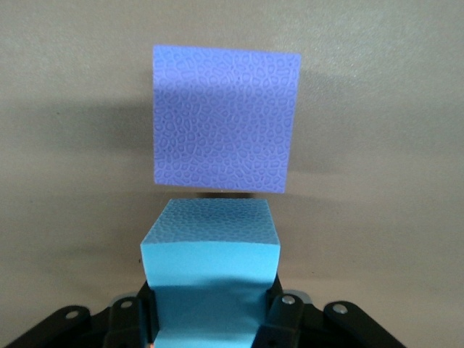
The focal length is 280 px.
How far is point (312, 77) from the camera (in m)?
0.166
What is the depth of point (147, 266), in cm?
12.0
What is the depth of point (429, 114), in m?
0.170
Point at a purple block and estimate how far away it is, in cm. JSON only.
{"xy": [225, 101], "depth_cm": 11.2}
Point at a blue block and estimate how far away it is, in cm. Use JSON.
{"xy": [210, 250], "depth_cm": 11.8}
